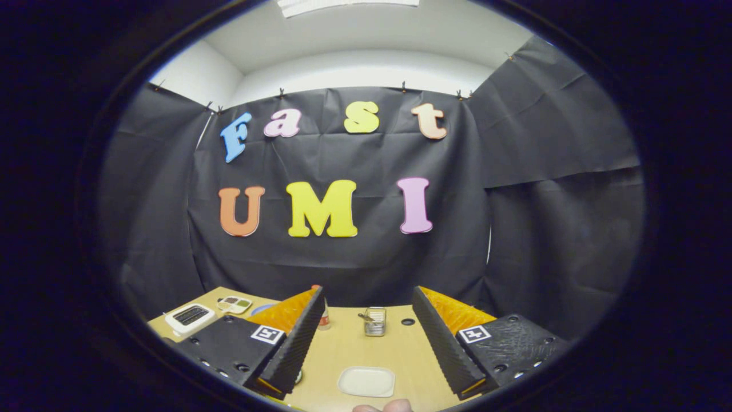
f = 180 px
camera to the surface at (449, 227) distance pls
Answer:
Around 88.1 cm
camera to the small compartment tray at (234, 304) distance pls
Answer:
Around 55.7 cm
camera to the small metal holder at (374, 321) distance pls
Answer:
Around 51.1 cm
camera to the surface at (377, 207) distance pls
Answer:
Around 88.8 cm
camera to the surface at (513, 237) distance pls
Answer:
Around 67.0 cm
